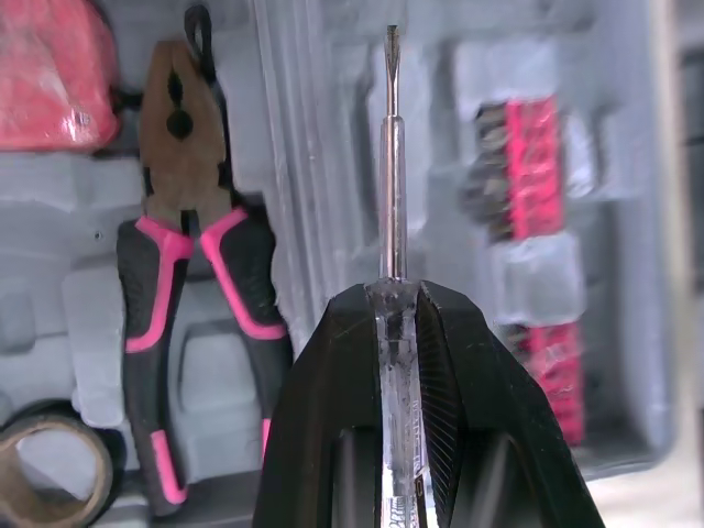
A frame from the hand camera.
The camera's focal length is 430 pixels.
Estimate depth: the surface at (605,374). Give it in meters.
0.167 meters.

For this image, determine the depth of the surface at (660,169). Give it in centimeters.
16.0 centimeters.

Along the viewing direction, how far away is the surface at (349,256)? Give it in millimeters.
146 millimeters.

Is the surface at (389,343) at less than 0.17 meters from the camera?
Yes.

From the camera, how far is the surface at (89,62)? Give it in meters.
0.130 meters.

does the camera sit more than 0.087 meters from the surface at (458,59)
Yes.

